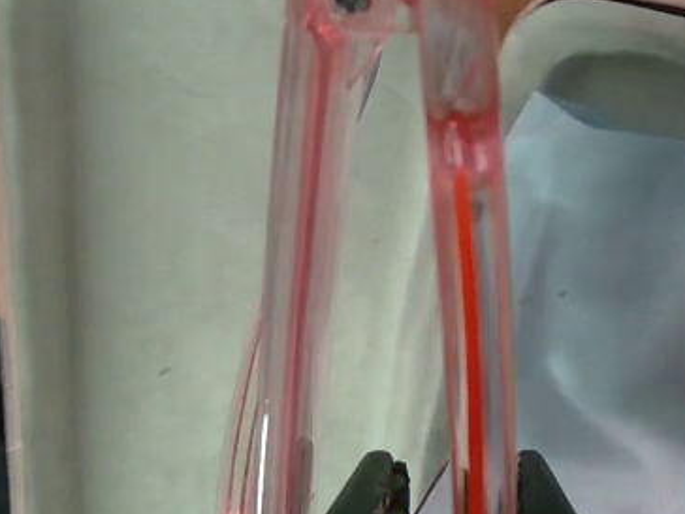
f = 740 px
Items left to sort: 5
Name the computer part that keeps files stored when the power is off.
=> The storage drive
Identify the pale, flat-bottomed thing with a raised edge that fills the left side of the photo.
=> It looks like a pale tray or shallow container.
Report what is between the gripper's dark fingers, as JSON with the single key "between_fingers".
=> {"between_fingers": "part of a see-through pink plastic object"}
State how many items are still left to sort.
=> 5 items
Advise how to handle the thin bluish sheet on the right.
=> Lift gently, avoid creasing it
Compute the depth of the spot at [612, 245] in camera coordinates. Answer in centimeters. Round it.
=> 10 centimeters
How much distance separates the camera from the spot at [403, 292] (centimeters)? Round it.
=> 13 centimeters
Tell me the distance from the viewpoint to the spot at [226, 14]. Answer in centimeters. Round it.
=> 11 centimeters
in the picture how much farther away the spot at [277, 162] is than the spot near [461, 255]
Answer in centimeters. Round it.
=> 2 centimeters
